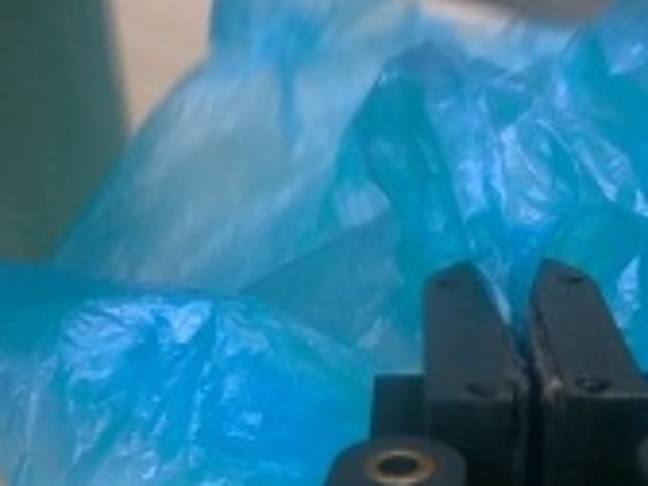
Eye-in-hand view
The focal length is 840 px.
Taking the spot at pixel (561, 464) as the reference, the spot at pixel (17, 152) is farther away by 146 millimeters.
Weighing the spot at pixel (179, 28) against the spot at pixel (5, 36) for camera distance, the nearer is the spot at pixel (5, 36).
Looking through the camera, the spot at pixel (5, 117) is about 213 millimeters away.
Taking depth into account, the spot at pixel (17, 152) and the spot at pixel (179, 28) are 254 millimeters apart.
